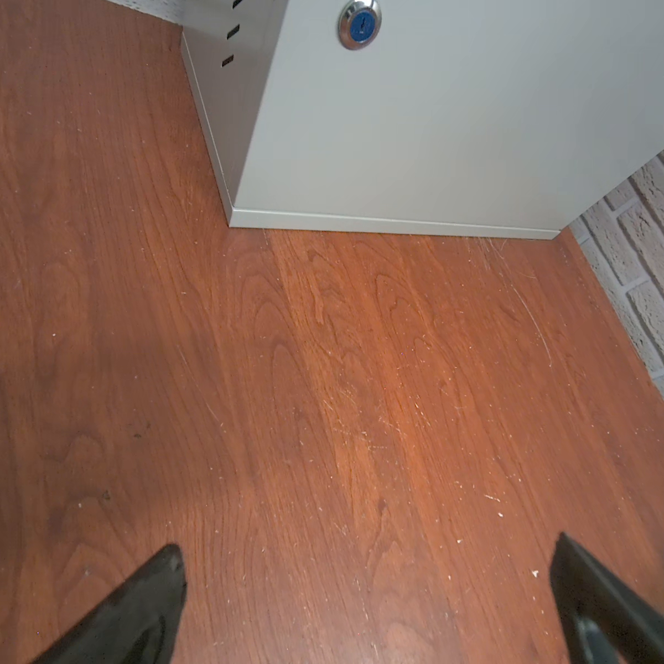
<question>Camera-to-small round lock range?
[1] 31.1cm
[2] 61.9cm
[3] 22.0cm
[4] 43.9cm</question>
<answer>3</answer>
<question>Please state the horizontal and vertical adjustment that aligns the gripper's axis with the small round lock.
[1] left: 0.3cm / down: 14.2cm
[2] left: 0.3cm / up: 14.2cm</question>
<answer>2</answer>
